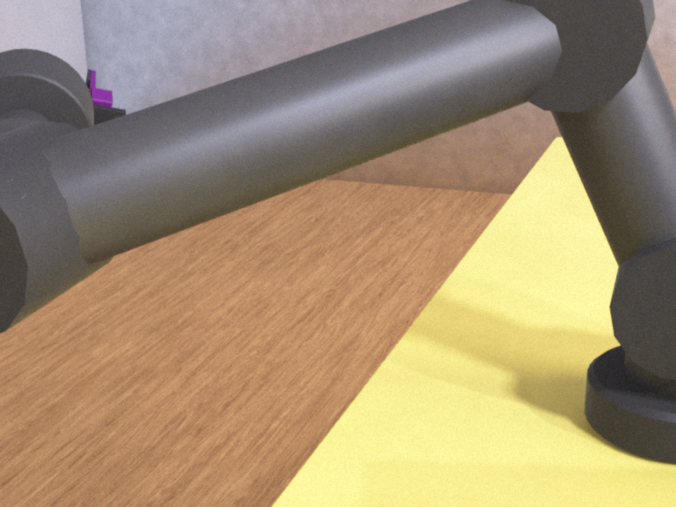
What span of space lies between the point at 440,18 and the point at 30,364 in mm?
2346

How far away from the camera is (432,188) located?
416.2 cm

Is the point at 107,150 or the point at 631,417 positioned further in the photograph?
the point at 631,417

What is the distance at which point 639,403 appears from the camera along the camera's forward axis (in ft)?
2.11

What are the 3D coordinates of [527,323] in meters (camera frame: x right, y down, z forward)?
(0.154, 0.057, 0.844)

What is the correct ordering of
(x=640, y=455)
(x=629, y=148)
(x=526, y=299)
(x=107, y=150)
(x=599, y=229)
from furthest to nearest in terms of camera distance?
(x=599, y=229)
(x=526, y=299)
(x=640, y=455)
(x=629, y=148)
(x=107, y=150)

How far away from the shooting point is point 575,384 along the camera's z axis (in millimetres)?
743

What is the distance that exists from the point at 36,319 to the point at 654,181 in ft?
8.58

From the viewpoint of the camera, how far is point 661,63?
371.7cm

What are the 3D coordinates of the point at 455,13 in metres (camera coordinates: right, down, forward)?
(0.065, -0.133, 0.579)

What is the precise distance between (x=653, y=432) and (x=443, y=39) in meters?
0.27

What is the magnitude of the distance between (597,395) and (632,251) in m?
0.10

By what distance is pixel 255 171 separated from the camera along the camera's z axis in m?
0.53

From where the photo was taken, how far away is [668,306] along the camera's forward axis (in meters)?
0.61

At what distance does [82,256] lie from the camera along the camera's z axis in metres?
0.52

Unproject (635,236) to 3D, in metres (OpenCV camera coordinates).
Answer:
(0.178, -0.010, 0.624)

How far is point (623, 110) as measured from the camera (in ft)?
1.97

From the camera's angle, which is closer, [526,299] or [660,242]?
[660,242]

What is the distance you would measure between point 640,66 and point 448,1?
340.4cm

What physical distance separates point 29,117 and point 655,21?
3410 millimetres

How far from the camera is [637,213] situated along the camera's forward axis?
2.023 feet

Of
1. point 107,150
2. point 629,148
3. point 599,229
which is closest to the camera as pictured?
point 107,150
